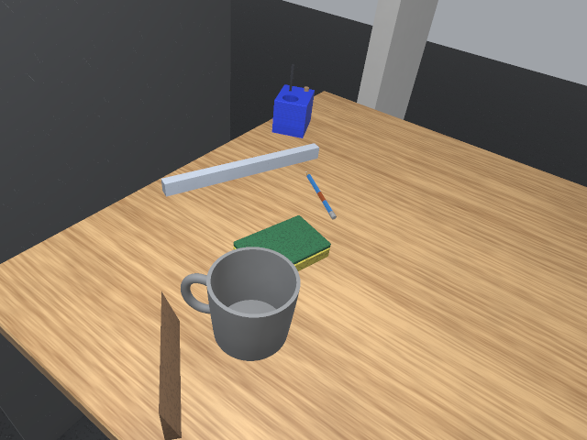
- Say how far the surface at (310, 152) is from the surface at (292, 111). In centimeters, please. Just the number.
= 9.6
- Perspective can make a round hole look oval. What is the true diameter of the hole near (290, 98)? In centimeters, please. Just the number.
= 3.0
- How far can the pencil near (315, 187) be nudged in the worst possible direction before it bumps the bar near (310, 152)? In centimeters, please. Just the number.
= 3.2
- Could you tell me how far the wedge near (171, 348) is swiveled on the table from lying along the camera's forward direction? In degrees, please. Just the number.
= 17
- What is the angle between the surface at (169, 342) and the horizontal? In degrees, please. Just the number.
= 75
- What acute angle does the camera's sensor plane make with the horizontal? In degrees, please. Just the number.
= 50
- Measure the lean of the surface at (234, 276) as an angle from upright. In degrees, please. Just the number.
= 4
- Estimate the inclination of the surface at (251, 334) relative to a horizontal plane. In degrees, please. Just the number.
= 87
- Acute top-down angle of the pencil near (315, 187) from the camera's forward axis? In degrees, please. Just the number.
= 23
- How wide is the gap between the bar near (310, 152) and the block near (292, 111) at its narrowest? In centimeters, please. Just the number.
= 5.7
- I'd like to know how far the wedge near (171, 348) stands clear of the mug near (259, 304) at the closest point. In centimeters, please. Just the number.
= 1.5
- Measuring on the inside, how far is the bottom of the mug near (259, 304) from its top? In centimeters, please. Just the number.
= 7.7
